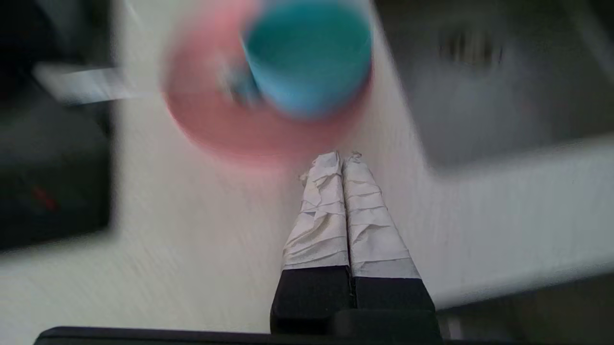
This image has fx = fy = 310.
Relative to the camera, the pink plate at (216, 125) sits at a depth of 11 inches.
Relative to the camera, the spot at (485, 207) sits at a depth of 10 inches.
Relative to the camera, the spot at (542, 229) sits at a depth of 10 inches.
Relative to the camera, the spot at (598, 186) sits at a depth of 11 inches.
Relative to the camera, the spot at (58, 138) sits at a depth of 12 inches.
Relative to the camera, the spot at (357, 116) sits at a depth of 12 inches.
